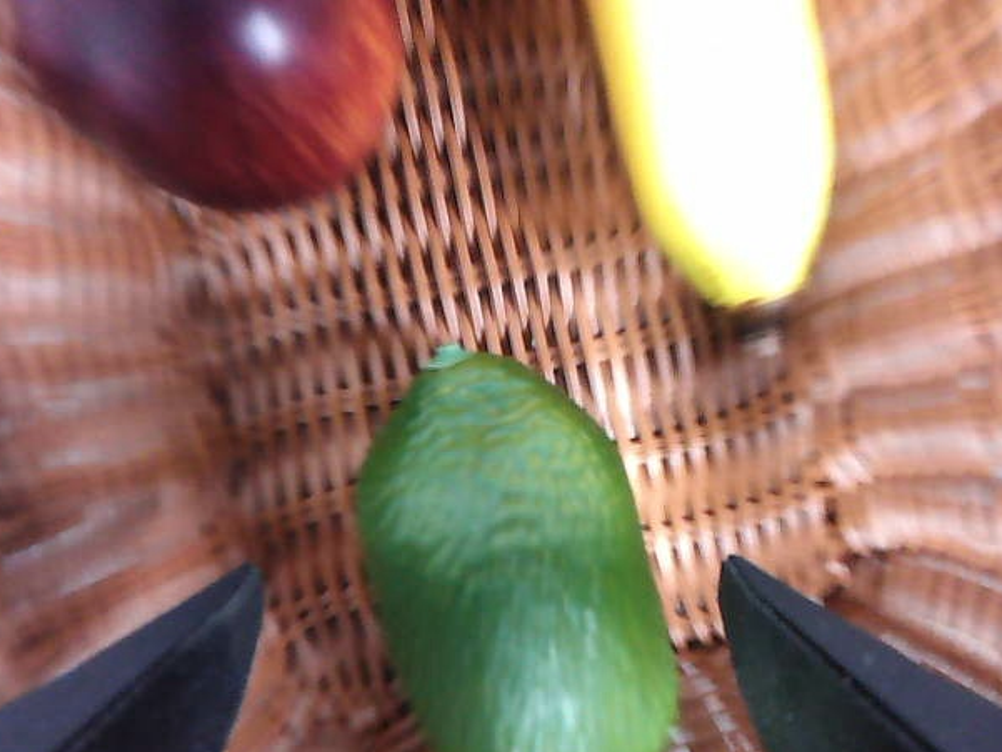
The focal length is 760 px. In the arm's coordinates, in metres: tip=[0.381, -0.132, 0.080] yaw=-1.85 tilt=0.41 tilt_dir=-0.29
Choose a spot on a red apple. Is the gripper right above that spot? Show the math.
Red apple: pixel (242, 102)
Spot straight below the gripper: (500, 581)
Gap right in the picture: about -0.039 m
Gap up in the picture: about 0.076 m
Picture right, in the arm's axes = (cos(yaw), sin(yaw)) = (cos(-1.85), sin(-1.85)) = (-0.276, -0.961)
Picture up, in the arm's axes = (-sin(yaw), cos(yaw)) = (0.961, -0.276)
Move = gap right * picture right + gap up * picture up = -0.039 * (-0.276, -0.961) + 0.076 * (0.961, -0.276) = (0.084, 0.017) m
Target = tip + move = (0.381, -0.132) + (0.084, 0.017) = (0.465, -0.115) m
Distance to move = sqrt(0.084^2 + 0.017^2) = 0.086 m
Lined up (within 0.02 m)? 0.086 >= 0.02, so no
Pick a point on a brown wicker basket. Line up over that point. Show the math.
Brown wicker basket: pixel (179, 372)
Spot straight below the gripper: (500, 581)
Gap right in the picture: about -0.066 m
Gap up in the picture: about 0.037 m
Picture right, in the arm's axes = (cos(yaw), sin(yaw)) = (cos(-1.85), sin(-1.85)) = (-0.276, -0.961)
Picture up, in the arm's axes = (-sin(yaw), cos(yaw)) = (0.961, -0.276)
Move = gap right * picture right + gap up * picture up = -0.066 * (-0.276, -0.961) + 0.037 * (0.961, -0.276) = (0.054, 0.053) m
Target = tip + move = (0.381, -0.132) + (0.054, 0.053) = (0.435, -0.079) m
Distance to move = sqrt(0.054^2 + 0.053^2) = 0.076 m
Lined up before the move (within 0.02 m)? 0.076 >= 0.02, so no
